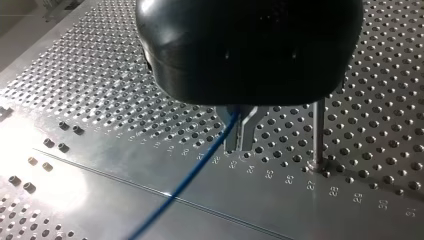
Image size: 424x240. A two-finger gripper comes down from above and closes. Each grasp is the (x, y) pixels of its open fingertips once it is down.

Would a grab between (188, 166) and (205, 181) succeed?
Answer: Yes

